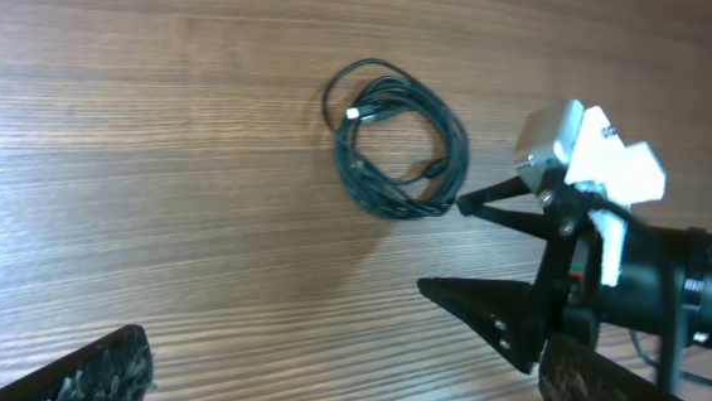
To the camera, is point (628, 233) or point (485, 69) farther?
point (485, 69)

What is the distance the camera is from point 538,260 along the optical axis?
421 millimetres

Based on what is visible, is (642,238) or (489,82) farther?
(489,82)

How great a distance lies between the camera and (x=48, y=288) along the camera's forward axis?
10.42 inches

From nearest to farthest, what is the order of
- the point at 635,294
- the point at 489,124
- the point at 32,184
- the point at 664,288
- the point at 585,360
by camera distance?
the point at 585,360, the point at 664,288, the point at 635,294, the point at 32,184, the point at 489,124

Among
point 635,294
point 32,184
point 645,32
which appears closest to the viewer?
point 635,294

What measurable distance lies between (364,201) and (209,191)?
4.93 inches

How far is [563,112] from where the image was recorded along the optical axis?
186 millimetres

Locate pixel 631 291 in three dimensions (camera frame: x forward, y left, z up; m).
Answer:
(0.199, -0.135, -0.045)

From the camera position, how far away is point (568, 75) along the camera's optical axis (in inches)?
17.92

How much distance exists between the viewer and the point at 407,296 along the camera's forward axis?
0.363 meters

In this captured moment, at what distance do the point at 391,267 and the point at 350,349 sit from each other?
0.252 feet

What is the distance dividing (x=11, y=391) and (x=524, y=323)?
0.646ft

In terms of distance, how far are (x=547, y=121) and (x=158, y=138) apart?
256 millimetres

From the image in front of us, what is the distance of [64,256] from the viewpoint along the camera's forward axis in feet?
0.883

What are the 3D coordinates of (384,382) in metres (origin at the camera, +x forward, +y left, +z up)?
(0.349, -0.025, -0.157)

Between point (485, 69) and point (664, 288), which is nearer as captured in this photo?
point (664, 288)

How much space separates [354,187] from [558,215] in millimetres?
184

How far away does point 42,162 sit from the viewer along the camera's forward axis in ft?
0.880

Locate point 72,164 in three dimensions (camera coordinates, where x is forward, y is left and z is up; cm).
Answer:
(27.5, 19.4, 2.4)

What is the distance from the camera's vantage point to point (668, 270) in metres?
0.184

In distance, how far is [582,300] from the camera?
0.190 m

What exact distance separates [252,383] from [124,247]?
138 mm
